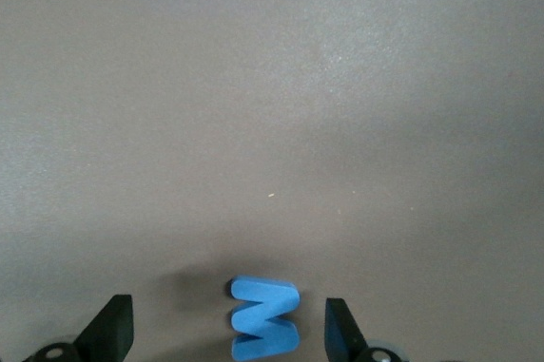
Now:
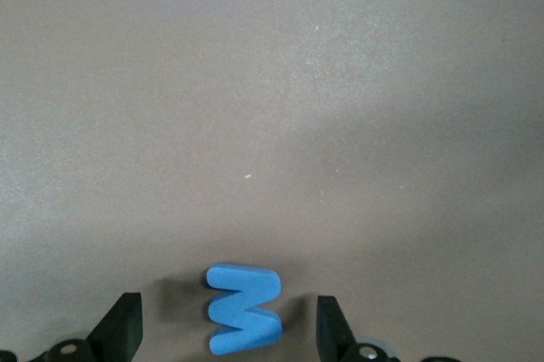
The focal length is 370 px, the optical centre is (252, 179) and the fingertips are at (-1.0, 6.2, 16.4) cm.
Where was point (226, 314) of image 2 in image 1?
[248, 323]
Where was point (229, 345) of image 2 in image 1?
[250, 352]
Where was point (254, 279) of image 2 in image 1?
[274, 291]
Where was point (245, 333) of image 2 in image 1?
[265, 341]
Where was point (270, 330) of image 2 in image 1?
[288, 338]
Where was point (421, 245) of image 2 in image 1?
[426, 246]
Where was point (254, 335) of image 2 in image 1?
[273, 344]
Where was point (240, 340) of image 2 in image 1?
[260, 348]
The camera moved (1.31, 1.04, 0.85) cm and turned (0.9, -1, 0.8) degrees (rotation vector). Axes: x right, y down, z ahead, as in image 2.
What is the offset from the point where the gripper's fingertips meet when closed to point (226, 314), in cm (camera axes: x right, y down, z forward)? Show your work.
In image 1: (248, 323)
Lens distortion: small
Without the rotation = (248, 323) rotated by (-0.9, 1, -0.8) degrees = (257, 330)
Shift in x = 257 - 226 = 31 px
Pixels from centre = 257 - 252 = 5 px
Depth = (focal length × move right - pixels from centre × move ahead) / shift = (370 × 1.31 - 5 × 0.85) / 31 = (484.7 - 4.25) / 31 = 480.45 / 31 = 15.5 cm
Right of the camera = (x - centre x) × depth / focal length = (226 - 252) × 15.5 / 370 = -1.1 cm
Down from the camera = (y - centre y) × depth / focal length = (314 - 179) × 15.5 / 370 = 5.7 cm
From the fingertips = (right, down, depth) - fingertips = (-1.1, 5.7, 15.5) - (-1.0, 6.2, 16.4) = (-0.1, -0.5, -0.9) cm
Between the fingers? yes
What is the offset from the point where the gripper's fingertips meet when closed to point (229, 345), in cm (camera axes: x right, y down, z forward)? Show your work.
In image 1: (250, 352)
Lens distortion: small
Without the rotation = (250, 352) rotated by (-0.9, 1, -0.8) degrees = (259, 359)
Shift in x = 259 - 229 = 30 px
Pixels from centre = 259 - 252 = 7 px
Depth = (focal length × move right - pixels from centre × move ahead) / shift = (370 × 1.31 - 7 × 0.85) / 30 = (484.7 - 5.95) / 30 = 478.75 / 30 = 16.0 cm
Right of the camera = (x - centre x) × depth / focal length = (229 - 252) × 16.0 / 370 = -1.0 cm
Down from the camera = (y - centre y) × depth / focal length = (345 - 179) × 16.0 / 370 = 7.2 cm
From the fingertips = (right, down, depth) - fingertips = (-1.0, 7.2, 16.0) - (-1.0, 6.2, 16.4) = (0.0, 1.0, -0.4) cm
Between the fingers? yes
